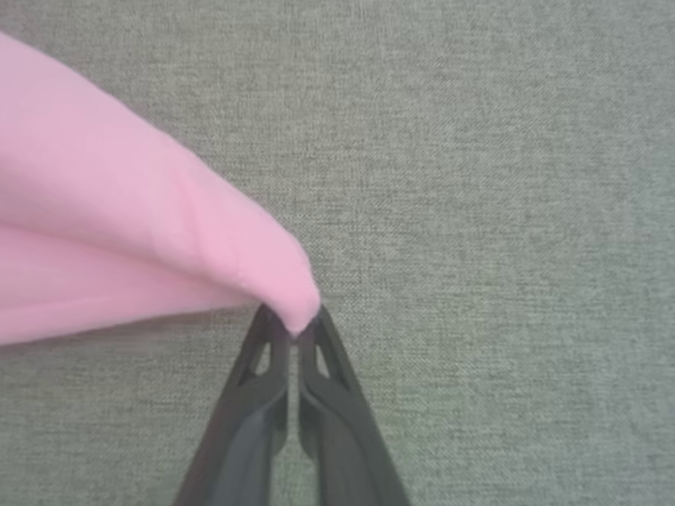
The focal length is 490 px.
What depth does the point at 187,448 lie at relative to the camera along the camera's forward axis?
0.120m

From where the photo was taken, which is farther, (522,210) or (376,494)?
(522,210)

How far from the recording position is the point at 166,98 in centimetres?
15.0

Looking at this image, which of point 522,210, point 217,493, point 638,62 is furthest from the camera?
point 638,62

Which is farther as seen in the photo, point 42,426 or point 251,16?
point 251,16

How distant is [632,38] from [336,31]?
0.096 m

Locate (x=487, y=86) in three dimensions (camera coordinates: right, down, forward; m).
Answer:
(0.046, -0.052, 0.160)

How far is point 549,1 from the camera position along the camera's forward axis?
0.571ft

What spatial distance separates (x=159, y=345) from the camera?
0.127m

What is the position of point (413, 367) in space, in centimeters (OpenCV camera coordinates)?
(2.0, 3.0, 13.0)

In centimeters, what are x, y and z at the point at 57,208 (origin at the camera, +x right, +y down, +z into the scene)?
(-6.1, -1.0, 10.0)

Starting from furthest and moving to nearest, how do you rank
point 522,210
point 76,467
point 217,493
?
1. point 522,210
2. point 76,467
3. point 217,493

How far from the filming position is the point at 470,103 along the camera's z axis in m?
0.157

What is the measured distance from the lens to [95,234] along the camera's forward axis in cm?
10.2

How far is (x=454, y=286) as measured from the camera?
0.453ft

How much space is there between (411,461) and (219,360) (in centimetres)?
5.4

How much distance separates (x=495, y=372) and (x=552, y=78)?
0.094m

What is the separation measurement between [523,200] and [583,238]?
0.019 m

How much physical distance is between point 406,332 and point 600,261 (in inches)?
2.26

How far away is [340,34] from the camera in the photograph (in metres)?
0.163

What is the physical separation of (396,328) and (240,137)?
7.2cm

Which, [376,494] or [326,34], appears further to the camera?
[326,34]

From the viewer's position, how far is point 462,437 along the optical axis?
12.6 cm
